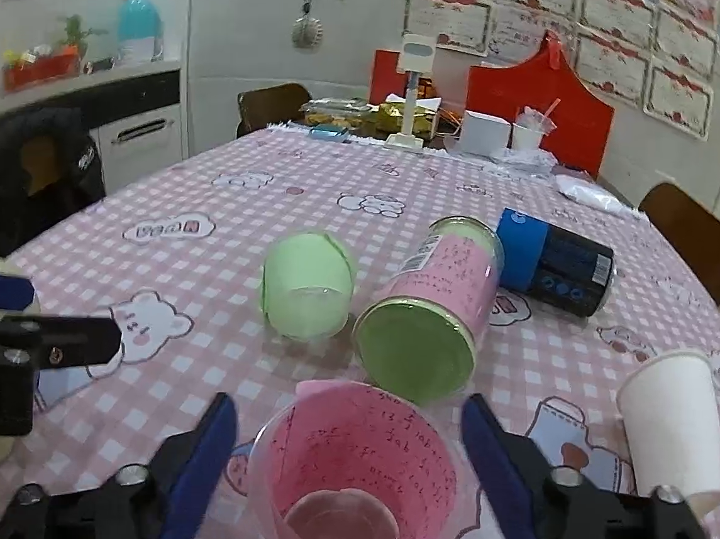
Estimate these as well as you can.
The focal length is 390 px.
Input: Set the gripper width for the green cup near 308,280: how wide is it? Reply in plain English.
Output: 5.6 cm or so.
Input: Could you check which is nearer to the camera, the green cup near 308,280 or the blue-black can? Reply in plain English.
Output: The green cup, by the look of it.
